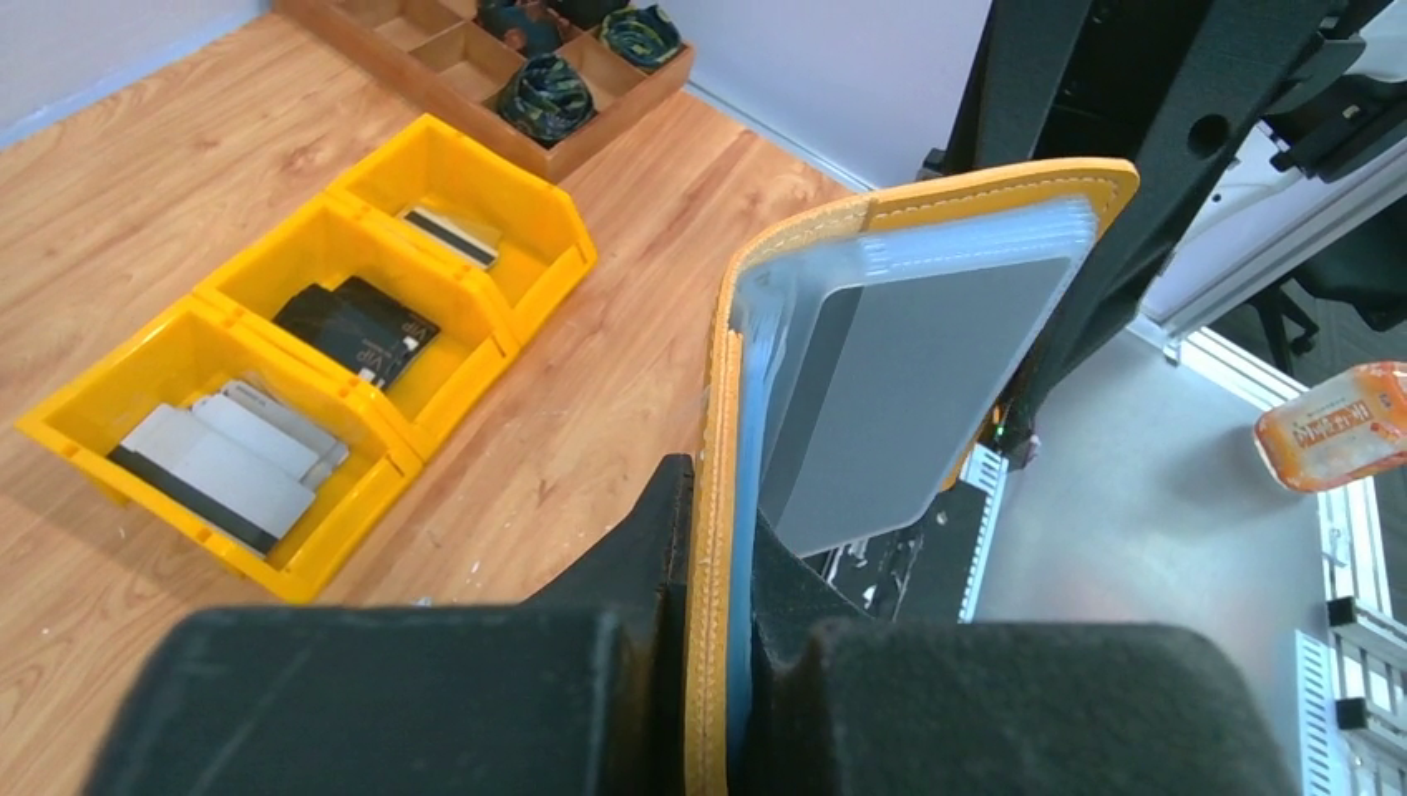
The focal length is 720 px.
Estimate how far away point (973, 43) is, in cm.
75.2
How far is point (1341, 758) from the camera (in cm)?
64.8
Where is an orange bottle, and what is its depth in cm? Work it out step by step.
Location: (1331, 438)
Opposite edges: (1324, 381), (1356, 479)
Apparent size = √((1356 - 1324)² + (479 - 381)²) = 103 px
True size ≈ 10.7 cm
Distance = focal length · true size / apparent size = 720 · 10.7 / 103 = 74.8 cm
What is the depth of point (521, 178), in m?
0.593
